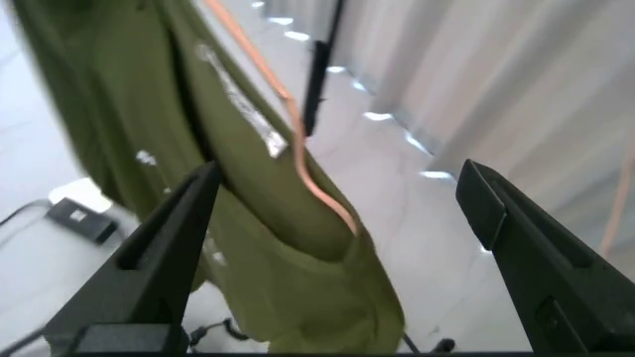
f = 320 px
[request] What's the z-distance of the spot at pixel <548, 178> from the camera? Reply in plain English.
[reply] The spot at pixel <548, 178> sits 1.11 meters from the camera.
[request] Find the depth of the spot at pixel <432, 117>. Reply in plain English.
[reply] Along the camera's viewing axis, the spot at pixel <432, 117> is 1.42 meters out.
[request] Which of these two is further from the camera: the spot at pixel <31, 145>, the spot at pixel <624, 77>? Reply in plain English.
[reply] Of the pair the spot at pixel <31, 145> and the spot at pixel <624, 77>, the one farther out is the spot at pixel <31, 145>.
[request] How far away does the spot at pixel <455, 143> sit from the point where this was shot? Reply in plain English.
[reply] The spot at pixel <455, 143> is at a depth of 1.33 meters.
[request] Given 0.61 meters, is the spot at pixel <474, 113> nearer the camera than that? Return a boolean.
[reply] False
